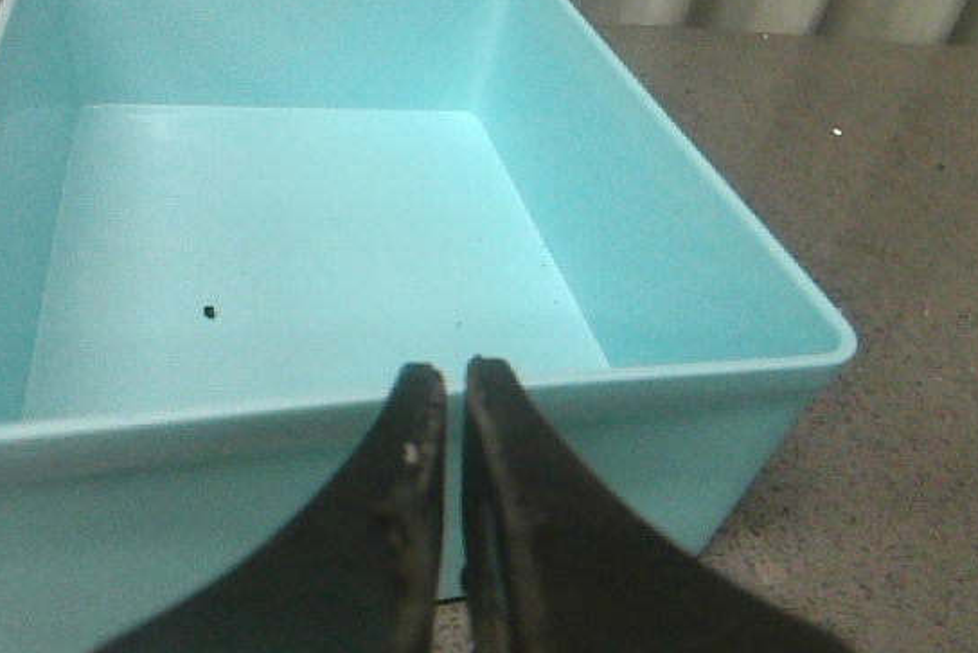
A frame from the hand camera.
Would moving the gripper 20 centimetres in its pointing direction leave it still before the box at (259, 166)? Yep
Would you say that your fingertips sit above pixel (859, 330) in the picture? Nope.
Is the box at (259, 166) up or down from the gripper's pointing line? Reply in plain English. Shift down.
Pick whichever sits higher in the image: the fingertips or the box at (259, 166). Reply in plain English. In the image, the box at (259, 166) appears higher than the fingertips.
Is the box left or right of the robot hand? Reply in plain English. Left, that's it.
